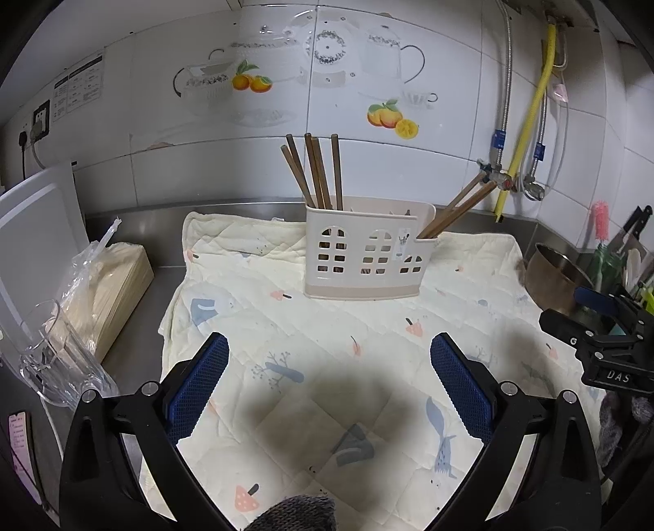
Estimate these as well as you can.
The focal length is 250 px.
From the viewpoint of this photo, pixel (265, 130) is 0.36 meters away.
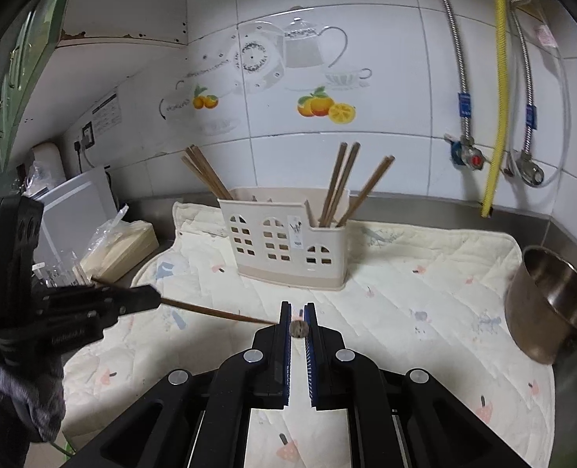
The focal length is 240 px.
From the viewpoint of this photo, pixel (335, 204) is 0.28 meters away.
